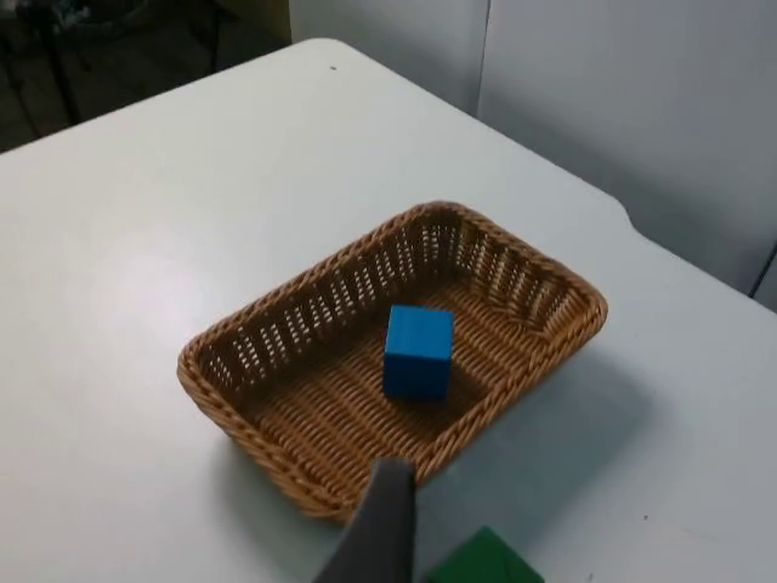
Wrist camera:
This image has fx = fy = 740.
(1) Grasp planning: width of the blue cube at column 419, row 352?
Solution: 5.0 centimetres
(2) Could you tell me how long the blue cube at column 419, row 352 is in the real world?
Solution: 7.2 centimetres
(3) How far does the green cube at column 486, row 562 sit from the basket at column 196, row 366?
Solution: 23.6 centimetres
